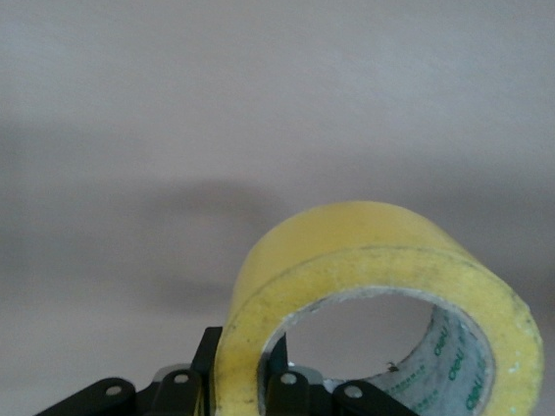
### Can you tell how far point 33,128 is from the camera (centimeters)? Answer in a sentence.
I'd estimate 28.3cm.

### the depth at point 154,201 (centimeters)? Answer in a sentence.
It's about 30.9cm away.

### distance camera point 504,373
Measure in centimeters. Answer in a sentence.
The camera is 11.9cm from point 504,373.

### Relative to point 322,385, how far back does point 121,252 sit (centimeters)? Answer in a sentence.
I'd say 19.2cm.

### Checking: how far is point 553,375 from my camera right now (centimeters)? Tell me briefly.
Close to 41.5cm.

